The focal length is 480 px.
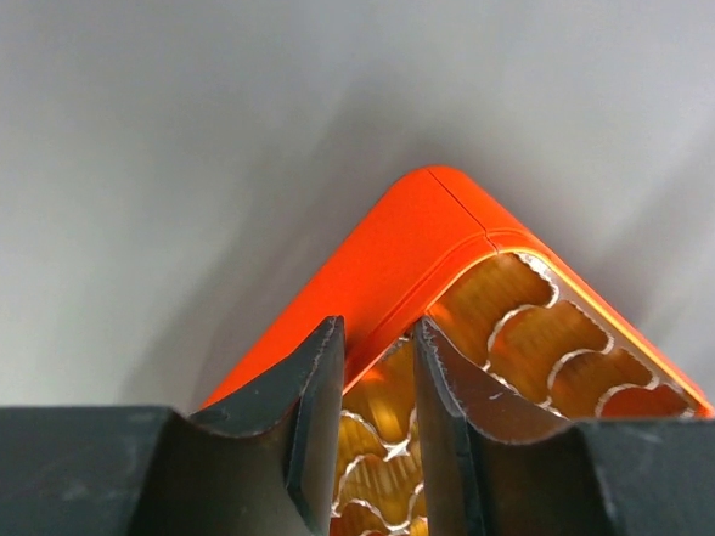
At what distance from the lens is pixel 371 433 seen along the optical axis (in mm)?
201

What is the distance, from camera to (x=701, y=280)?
0.823 ft

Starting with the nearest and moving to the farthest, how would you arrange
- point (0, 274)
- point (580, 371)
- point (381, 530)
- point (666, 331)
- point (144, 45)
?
point (144, 45)
point (0, 274)
point (580, 371)
point (381, 530)
point (666, 331)

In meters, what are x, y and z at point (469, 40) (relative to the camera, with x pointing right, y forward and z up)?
(0.037, 0.155, 0.075)

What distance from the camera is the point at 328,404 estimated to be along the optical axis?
3.93 inches

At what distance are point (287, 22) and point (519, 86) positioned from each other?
84mm

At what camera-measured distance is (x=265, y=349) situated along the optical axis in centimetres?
19.1

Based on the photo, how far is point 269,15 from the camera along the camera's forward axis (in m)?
0.14

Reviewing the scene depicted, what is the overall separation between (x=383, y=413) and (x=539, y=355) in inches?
2.68

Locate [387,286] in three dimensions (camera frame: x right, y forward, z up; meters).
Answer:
(0.009, 0.147, -0.006)

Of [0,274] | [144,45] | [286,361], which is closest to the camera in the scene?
[286,361]

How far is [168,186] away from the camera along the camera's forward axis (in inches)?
6.26

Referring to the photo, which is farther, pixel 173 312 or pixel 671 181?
pixel 671 181

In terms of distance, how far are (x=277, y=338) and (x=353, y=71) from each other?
0.10 meters

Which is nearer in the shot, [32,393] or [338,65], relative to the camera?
[338,65]

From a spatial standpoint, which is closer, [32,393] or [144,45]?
[144,45]

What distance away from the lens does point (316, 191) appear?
6.78 inches

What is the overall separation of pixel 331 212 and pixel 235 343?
0.07 m

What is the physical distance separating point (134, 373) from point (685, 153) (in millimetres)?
253

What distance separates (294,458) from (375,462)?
15.9cm

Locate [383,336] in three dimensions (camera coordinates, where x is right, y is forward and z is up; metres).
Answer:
(0.008, 0.140, -0.020)

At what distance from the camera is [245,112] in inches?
5.99

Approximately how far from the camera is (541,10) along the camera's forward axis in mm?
155
